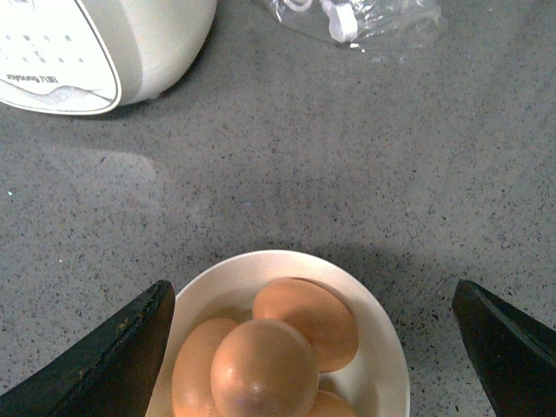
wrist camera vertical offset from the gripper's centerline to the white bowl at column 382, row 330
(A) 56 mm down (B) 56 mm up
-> (A)
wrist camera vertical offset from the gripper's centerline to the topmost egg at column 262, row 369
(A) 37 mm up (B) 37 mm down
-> (B)
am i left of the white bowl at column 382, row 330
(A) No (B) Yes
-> (B)
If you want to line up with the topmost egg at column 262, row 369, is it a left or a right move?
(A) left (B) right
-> (A)
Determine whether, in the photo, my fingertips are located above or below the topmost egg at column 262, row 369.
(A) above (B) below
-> (A)
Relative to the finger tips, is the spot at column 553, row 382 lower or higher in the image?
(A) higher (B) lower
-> (B)
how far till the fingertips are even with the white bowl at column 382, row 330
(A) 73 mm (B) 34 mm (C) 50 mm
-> (B)
